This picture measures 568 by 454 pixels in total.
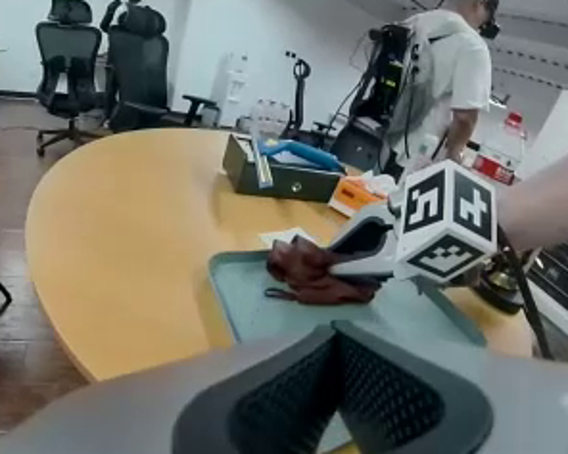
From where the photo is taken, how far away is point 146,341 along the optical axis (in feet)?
0.775

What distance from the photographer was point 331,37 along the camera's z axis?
425.9 cm

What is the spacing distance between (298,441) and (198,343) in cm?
19.4

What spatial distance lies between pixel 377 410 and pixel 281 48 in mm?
4846

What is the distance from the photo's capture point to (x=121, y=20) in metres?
1.244

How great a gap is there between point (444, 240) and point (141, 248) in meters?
0.323

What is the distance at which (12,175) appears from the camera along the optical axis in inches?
57.35

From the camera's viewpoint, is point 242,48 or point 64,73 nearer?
point 64,73

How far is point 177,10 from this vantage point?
123.47 inches

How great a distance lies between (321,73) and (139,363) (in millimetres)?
5131

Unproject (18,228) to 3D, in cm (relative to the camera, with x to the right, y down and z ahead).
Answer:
(-137.8, 5.4, 114.0)

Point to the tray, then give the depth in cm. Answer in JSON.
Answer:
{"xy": [252, 286], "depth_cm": 34.6}

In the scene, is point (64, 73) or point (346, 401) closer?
point (346, 401)

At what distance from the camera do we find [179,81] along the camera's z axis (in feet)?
11.822

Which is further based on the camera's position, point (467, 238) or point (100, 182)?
point (100, 182)

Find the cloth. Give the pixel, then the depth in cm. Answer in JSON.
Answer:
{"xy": [313, 269], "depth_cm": 36.8}

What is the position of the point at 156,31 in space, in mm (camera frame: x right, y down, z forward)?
(-751, -1203, 1412)

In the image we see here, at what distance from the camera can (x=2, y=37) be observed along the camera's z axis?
2.057 m

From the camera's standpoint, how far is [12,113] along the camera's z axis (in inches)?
88.68
